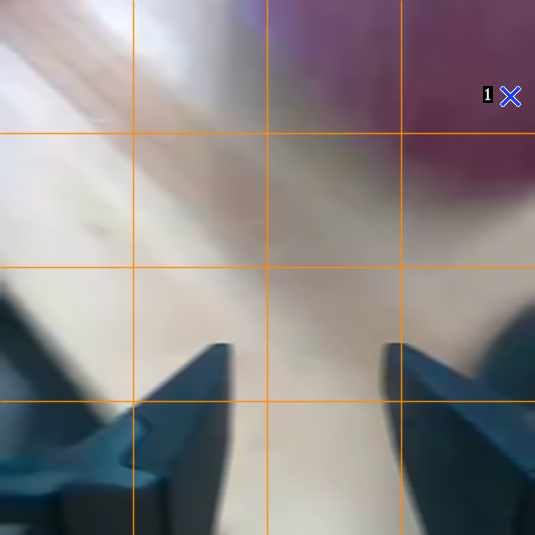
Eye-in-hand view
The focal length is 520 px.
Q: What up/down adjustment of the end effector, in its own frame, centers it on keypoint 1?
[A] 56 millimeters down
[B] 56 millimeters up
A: [B]
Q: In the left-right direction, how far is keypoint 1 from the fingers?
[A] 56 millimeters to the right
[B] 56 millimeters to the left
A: [A]
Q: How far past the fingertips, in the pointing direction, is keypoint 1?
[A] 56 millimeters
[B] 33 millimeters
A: [A]
